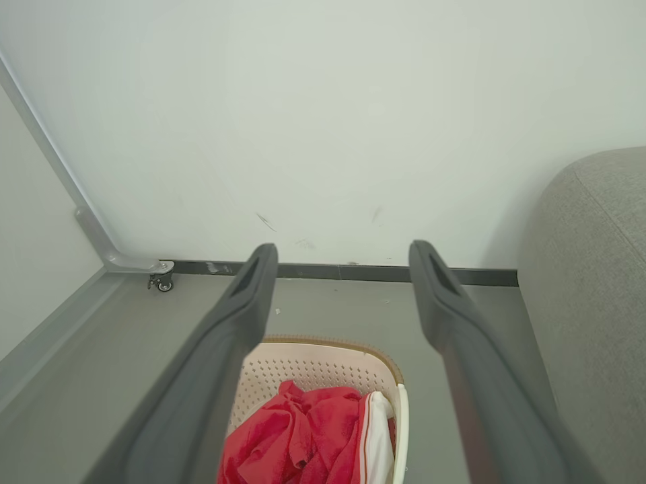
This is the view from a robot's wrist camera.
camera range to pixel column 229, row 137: 63.7 cm
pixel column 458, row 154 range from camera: 54.6 cm
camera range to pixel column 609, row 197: 35.4 cm
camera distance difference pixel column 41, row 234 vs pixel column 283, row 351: 20.9 cm
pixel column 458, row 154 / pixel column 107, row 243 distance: 86.5 cm
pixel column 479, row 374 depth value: 6.6 cm
